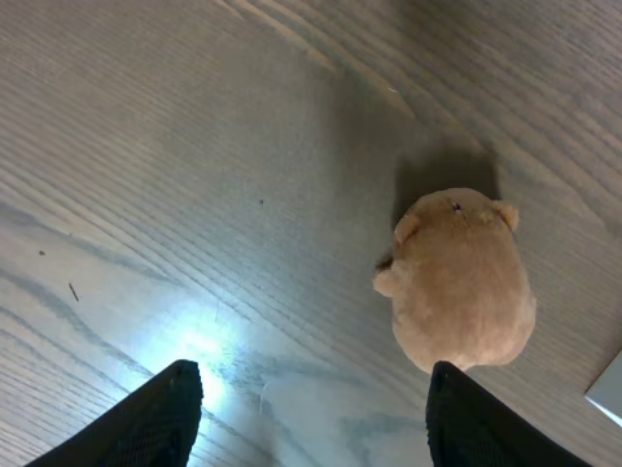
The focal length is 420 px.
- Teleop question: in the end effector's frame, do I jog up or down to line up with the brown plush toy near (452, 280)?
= down
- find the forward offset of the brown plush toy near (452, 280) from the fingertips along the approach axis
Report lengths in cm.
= 11.6
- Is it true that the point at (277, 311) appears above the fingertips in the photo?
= yes
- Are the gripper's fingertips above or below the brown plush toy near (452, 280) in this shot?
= below
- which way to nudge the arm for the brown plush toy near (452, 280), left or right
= right
